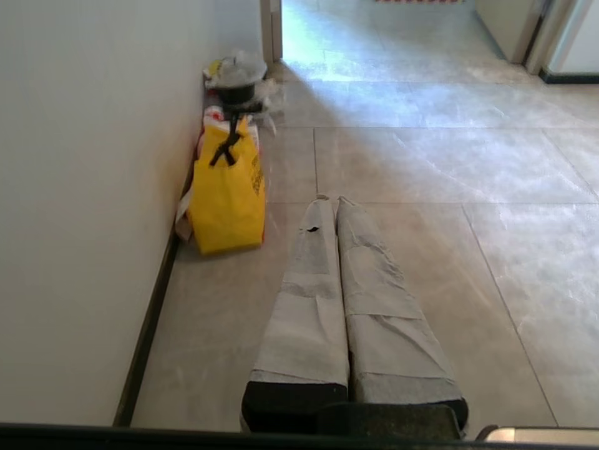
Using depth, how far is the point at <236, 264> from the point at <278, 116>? approx. 0.725m
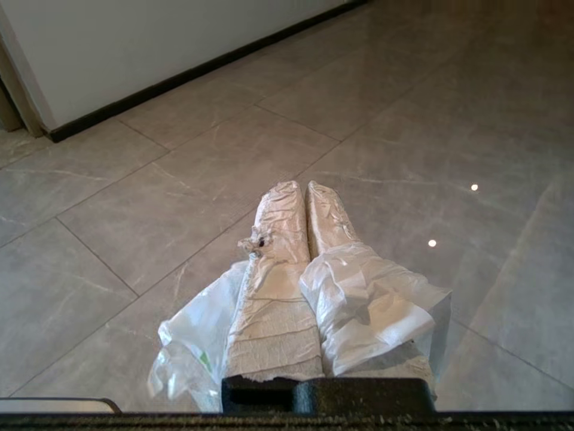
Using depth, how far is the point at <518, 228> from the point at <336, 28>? approx. 1.591m
